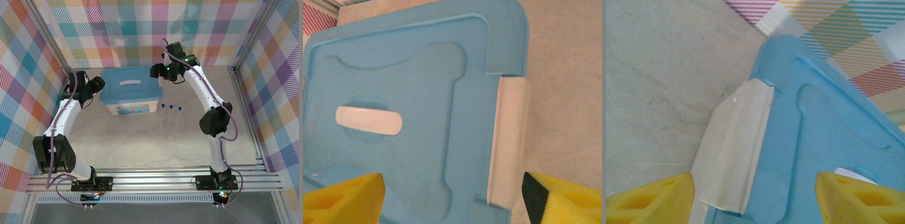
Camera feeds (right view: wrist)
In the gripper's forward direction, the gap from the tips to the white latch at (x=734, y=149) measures 3 cm.
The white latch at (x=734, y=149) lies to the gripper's left.
